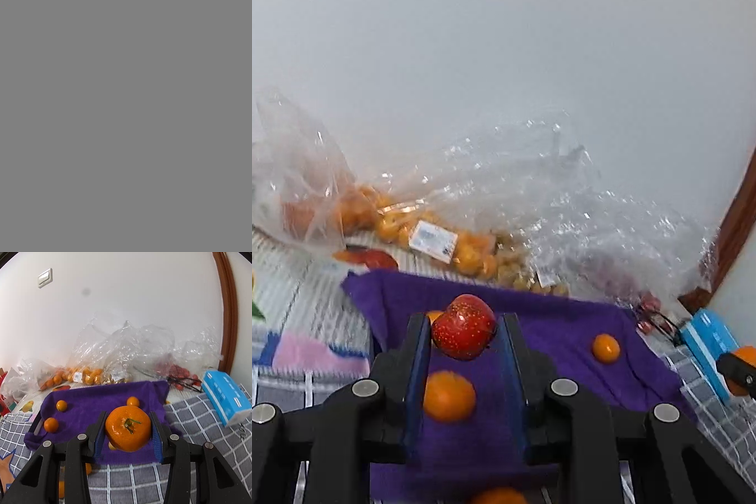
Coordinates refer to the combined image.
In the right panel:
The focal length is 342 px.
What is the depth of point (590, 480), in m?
0.048
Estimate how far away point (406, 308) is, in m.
0.320
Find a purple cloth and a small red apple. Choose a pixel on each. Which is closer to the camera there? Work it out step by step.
Purple cloth: pixel (558, 345), depth: about 37.1 cm
Small red apple: pixel (464, 332), depth: about 11.6 cm
Compare the depths: 11.6 < 37.1
Closer: small red apple
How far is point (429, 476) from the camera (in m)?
0.164
